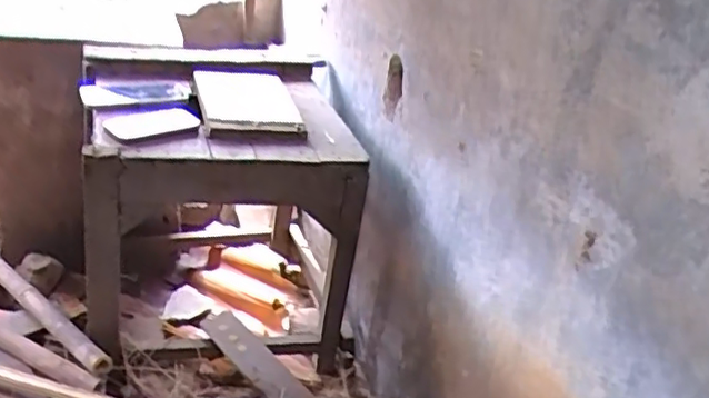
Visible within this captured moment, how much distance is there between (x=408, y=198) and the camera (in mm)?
1154

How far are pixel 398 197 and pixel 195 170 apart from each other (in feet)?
1.106

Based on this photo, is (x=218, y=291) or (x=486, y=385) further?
(x=218, y=291)

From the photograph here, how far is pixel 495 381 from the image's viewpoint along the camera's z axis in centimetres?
91.8

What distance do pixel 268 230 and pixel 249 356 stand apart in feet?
1.621

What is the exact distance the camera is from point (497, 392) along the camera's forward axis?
0.916 meters

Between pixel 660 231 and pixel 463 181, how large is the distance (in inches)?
13.49

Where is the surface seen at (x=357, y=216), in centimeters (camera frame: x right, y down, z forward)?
(0.5, 3.0, 122.1)

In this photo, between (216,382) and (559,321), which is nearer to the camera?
(559,321)

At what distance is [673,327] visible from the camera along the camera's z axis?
0.624m

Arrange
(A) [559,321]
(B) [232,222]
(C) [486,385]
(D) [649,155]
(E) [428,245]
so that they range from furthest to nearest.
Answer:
1. (B) [232,222]
2. (E) [428,245]
3. (C) [486,385]
4. (A) [559,321]
5. (D) [649,155]

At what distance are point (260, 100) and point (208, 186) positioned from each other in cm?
27.5

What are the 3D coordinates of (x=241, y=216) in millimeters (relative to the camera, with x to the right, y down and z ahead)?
(-271, 41, 1699)

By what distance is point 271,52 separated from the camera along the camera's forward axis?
193.7 cm

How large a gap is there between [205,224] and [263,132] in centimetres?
62.4

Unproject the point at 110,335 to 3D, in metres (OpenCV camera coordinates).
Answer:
(-0.406, 0.227, 1.178)

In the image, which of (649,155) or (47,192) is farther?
(47,192)

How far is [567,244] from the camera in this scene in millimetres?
757

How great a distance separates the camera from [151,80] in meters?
1.317

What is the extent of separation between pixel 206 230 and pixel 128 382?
1.995ft

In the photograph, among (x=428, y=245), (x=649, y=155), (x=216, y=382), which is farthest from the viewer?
(x=216, y=382)

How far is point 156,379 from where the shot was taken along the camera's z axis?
46.01 inches

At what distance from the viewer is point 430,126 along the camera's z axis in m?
1.093
